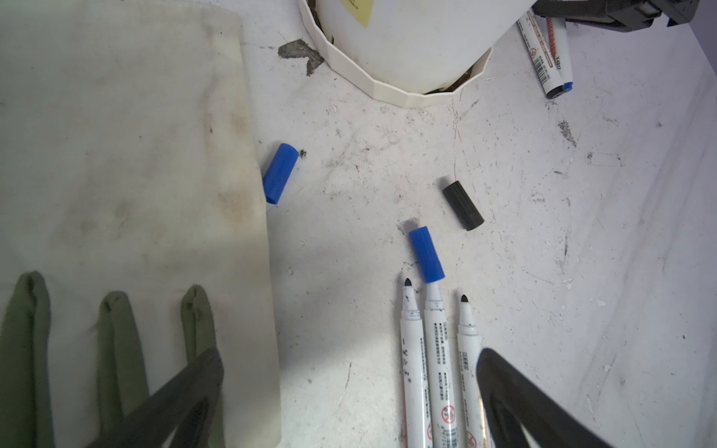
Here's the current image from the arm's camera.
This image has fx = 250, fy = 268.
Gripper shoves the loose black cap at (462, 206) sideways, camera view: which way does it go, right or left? right
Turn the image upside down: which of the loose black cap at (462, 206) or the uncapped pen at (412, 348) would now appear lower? the loose black cap
